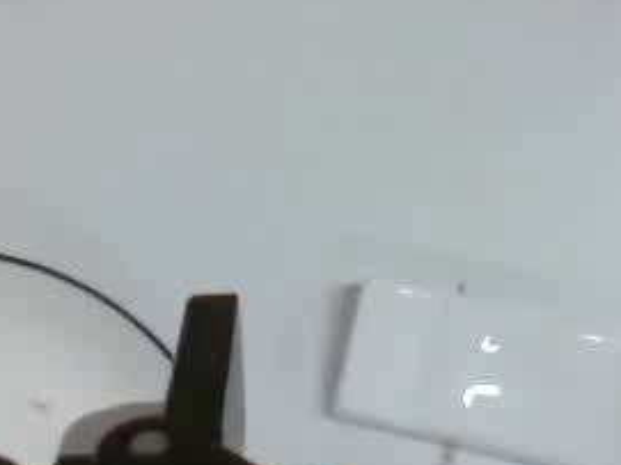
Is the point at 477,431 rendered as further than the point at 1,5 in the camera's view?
No

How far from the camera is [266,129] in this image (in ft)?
1.491

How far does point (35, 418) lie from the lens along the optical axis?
426 millimetres

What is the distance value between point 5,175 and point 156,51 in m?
0.064

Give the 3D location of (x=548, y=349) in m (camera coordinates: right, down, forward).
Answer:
(0.074, 0.036, 0.430)

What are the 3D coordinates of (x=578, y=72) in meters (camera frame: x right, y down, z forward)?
(0.090, -0.054, 0.461)

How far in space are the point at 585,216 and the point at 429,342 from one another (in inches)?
2.67

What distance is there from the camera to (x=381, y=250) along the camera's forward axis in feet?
1.461

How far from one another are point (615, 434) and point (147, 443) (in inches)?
12.10

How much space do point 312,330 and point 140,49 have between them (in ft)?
0.365

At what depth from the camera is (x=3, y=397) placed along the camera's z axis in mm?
427

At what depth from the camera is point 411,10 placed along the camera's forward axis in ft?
1.529

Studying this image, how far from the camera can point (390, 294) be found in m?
0.435

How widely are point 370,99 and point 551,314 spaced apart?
0.302 feet

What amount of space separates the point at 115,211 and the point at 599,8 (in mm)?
176

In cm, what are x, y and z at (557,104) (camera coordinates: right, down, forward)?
(8.2, -4.3, 45.8)

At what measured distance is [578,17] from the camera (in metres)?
0.466

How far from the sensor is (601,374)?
1.406 feet

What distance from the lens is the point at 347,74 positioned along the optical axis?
46.0 cm
